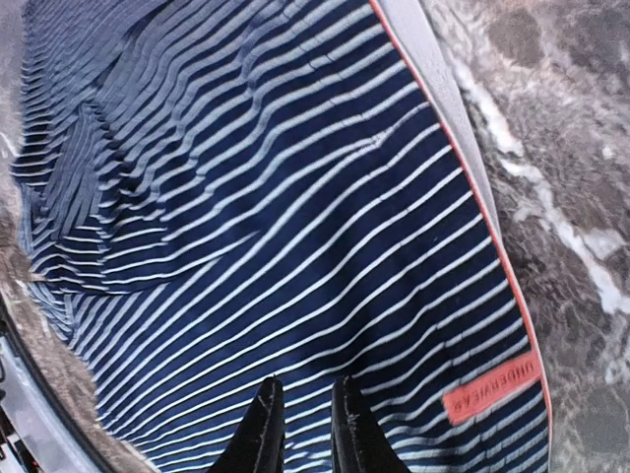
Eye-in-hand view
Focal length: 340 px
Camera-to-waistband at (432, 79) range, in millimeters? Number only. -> 80
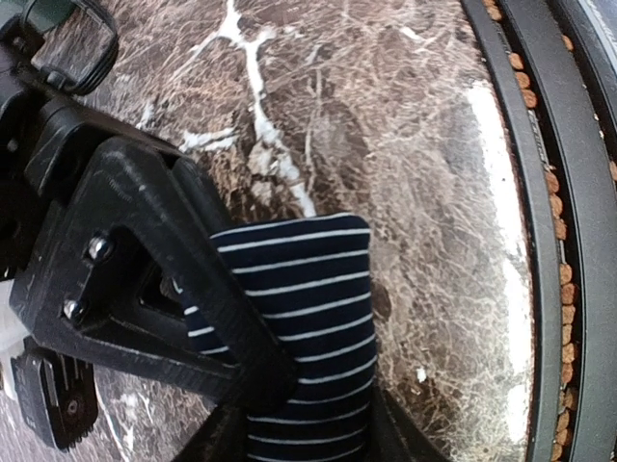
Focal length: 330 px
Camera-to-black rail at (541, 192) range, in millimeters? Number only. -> 93
